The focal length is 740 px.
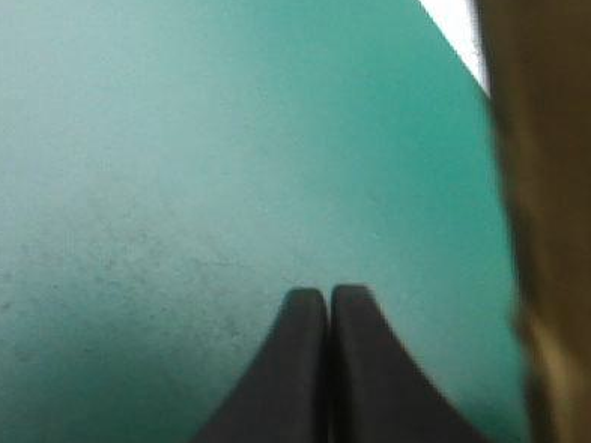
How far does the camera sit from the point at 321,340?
103mm

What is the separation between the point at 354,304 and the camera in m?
0.112

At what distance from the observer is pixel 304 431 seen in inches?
3.15

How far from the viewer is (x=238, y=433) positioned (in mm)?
80

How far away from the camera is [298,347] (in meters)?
0.098

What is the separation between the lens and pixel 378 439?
0.077 meters

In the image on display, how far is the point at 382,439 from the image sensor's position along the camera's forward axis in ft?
0.253

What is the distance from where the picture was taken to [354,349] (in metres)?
0.096
